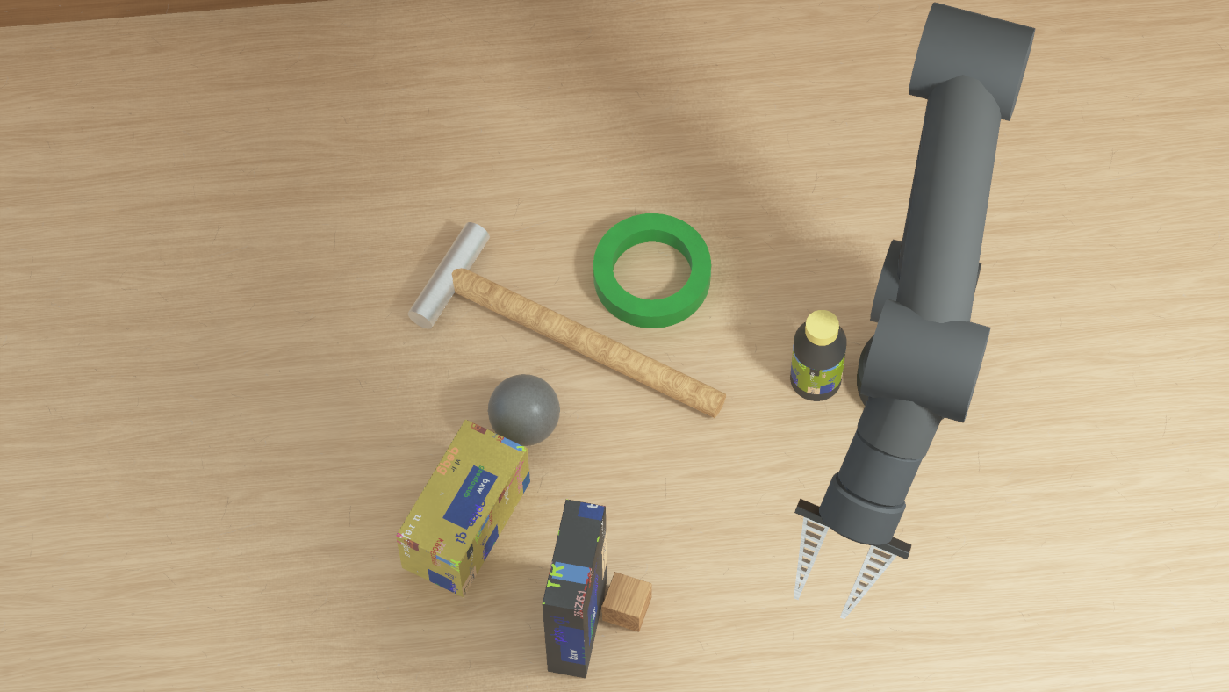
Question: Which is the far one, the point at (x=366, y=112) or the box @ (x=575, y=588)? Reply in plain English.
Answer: The more distant is the point at (x=366, y=112).

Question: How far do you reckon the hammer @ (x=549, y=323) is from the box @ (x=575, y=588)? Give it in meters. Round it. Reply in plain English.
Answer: 0.4 metres or so.

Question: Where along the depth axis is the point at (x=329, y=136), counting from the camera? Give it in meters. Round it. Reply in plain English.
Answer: Roughly 2.8 metres from the viewpoint.

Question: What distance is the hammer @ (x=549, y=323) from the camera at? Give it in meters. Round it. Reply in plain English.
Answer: I'd say 2.7 metres.

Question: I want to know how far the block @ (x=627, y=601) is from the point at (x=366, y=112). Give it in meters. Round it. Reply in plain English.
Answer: Straight line: 0.6 metres.

